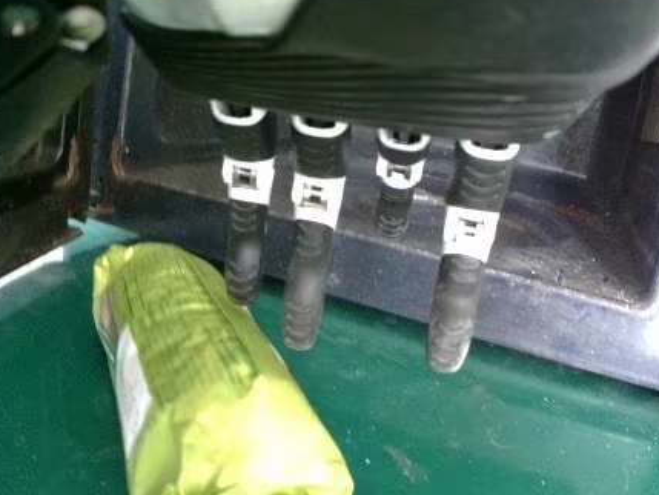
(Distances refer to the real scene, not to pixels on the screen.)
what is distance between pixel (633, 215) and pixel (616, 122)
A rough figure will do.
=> 16 centimeters
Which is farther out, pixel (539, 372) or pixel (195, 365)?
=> pixel (539, 372)
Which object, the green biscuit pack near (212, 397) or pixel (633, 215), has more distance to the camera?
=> pixel (633, 215)
